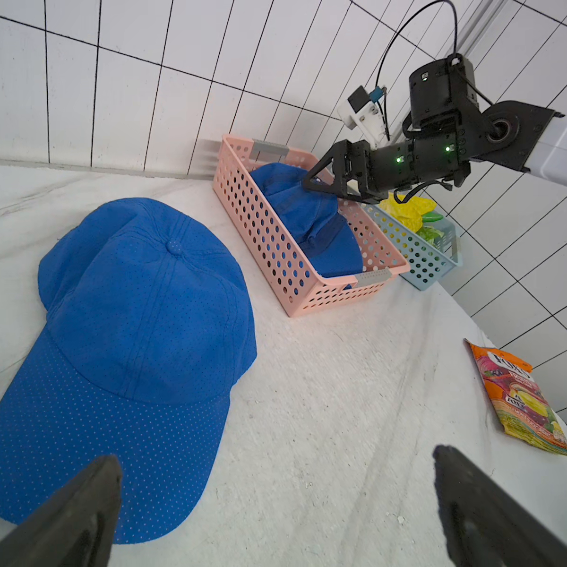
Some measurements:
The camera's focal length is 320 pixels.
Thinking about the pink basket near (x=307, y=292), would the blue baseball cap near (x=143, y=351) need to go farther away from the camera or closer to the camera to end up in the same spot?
farther
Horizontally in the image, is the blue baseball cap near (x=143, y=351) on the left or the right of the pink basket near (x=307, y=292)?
left
